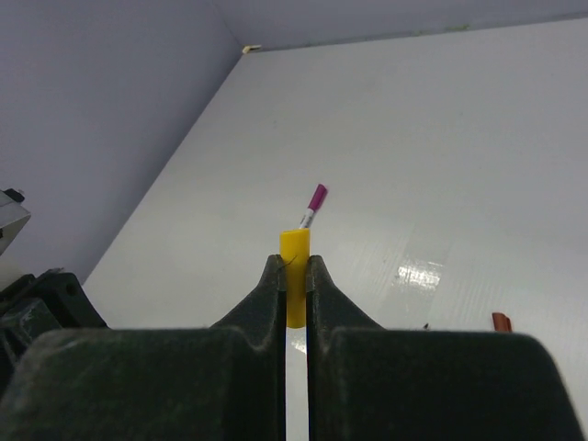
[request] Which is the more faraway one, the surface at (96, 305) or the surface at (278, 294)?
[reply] The surface at (96, 305) sits farther back.
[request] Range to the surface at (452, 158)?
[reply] Roughly 17.7 in.
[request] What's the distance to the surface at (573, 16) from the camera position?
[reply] It's roughly 19.2 in from the lens.
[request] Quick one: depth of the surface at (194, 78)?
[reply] I'd estimate 31.1 in.
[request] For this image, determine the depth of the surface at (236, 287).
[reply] I'd estimate 19.5 in.
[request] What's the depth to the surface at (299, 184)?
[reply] It's 21.4 in away.
